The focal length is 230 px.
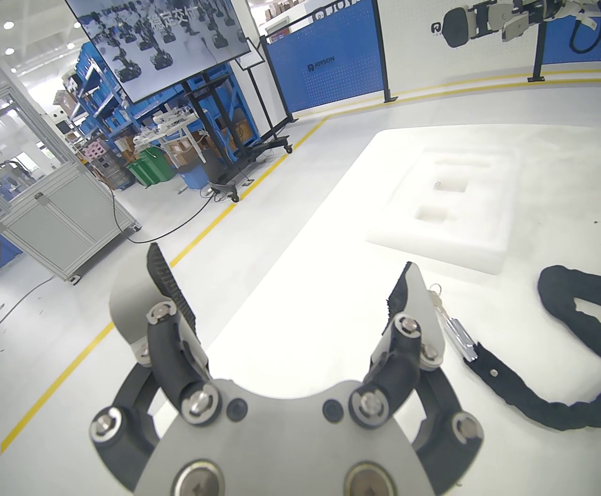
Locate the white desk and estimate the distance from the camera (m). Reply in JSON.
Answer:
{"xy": [291, 329], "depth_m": 0.342}

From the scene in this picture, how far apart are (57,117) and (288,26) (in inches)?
179.11

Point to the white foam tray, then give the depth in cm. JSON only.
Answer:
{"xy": [474, 244], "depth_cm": 29.6}

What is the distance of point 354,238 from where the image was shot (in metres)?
0.432

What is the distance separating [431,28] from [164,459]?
3350 millimetres

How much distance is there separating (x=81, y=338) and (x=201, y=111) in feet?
6.911

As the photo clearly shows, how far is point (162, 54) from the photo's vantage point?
1627mm

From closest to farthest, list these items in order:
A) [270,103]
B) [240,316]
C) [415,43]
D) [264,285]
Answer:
[240,316] → [264,285] → [415,43] → [270,103]

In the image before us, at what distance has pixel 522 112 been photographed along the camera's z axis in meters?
1.572

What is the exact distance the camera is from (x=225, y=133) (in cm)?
267.9

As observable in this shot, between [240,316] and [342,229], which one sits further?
[342,229]

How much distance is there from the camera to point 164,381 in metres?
0.063

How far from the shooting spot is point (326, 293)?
36.5cm

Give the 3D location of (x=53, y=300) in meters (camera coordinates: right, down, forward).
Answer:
(-2.342, 0.483, 2.094)

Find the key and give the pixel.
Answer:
(435,297)

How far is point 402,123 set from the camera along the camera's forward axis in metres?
2.153

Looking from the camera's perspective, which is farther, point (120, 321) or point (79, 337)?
point (79, 337)

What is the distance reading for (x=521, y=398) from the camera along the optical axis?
19.1cm

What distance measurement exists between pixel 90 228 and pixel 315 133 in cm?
278.5

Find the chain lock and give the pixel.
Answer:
[516, 390]

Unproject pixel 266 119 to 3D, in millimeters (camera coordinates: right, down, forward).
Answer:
(-286, -1869, 3107)
